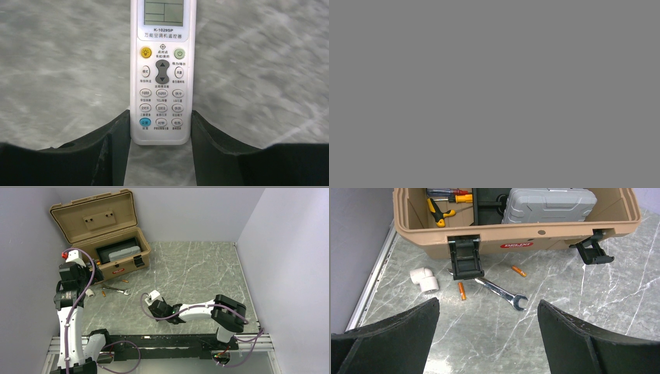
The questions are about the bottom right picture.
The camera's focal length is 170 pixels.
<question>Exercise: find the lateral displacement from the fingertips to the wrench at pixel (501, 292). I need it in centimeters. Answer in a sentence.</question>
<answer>The side-to-side move that centers the gripper on the wrench at pixel (501, 292) is 2.2 centimeters to the right.</answer>
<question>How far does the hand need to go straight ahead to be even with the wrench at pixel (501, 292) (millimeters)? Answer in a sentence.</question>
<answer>Projected onto the approach axis, the distance from the fingertips to the wrench at pixel (501, 292) comes to 166 millimeters.</answer>
